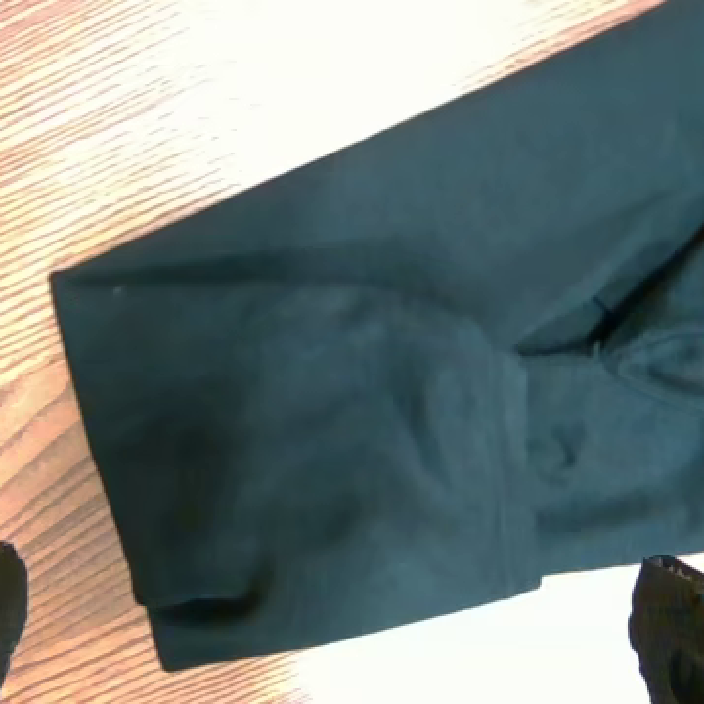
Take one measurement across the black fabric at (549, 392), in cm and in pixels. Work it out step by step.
Actual span ≈ 23.3 cm
Endpoints: (493, 85), (582, 568)
Apparent span = sqrt((582 - 493)^2 + (568 - 85)^2) = 491 px
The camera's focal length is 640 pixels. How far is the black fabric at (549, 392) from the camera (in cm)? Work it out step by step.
Distance = focal length * actual span / apparent span = 640 * 23.3 / 491 = 30.4 cm
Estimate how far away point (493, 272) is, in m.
0.290
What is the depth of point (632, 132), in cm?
28.5
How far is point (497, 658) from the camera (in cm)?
31.9
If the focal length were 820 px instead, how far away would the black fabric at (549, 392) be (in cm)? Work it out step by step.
Distance = focal length * actual span / apparent span = 820 * 23.3 / 491 = 38.9 cm
